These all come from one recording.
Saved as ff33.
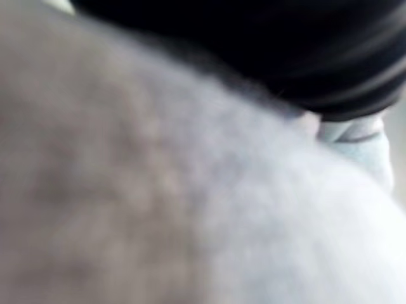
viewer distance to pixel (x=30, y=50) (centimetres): 6.9
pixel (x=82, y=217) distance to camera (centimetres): 8.0
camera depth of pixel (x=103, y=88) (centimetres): 8.0
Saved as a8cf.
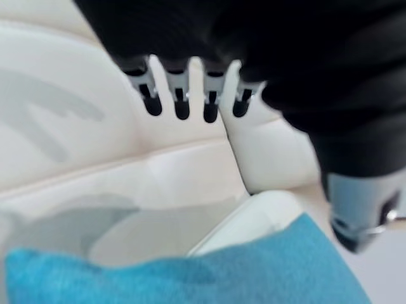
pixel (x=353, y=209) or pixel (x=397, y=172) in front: pixel (x=397, y=172)
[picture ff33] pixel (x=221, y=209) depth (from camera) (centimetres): 8.3
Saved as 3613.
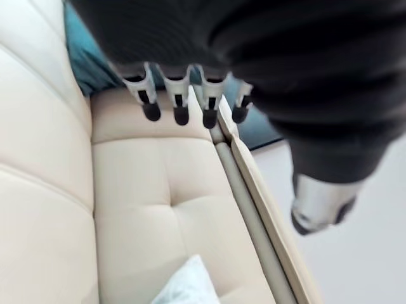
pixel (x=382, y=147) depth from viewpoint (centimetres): 6.8
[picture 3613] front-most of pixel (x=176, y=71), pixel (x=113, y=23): pixel (x=113, y=23)
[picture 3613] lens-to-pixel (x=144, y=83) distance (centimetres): 14.0
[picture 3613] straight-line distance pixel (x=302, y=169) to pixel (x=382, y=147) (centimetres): 3.1
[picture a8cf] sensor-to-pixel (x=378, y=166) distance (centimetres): 9.2
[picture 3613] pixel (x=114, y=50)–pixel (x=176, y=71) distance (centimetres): 5.1
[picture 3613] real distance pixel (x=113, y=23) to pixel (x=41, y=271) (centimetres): 20.1
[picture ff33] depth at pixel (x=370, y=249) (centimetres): 8.7
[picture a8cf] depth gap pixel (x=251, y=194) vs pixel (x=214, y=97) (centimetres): 30.0
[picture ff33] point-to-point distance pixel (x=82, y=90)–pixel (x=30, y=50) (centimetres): 2.1
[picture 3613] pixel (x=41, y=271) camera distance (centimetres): 15.8
